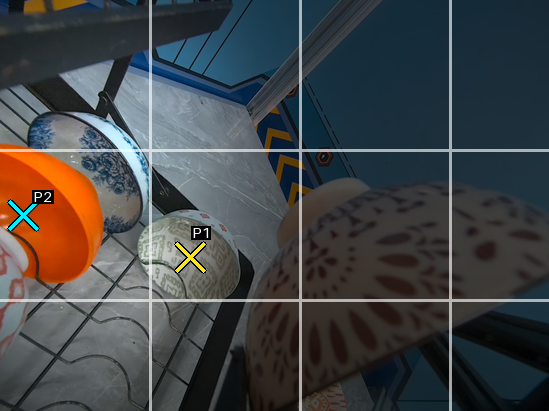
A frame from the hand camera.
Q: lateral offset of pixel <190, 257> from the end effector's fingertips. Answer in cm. left 8.4 cm
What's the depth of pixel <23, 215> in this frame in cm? 21.2 cm
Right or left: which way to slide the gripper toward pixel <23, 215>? left
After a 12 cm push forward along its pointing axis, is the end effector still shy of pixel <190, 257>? yes
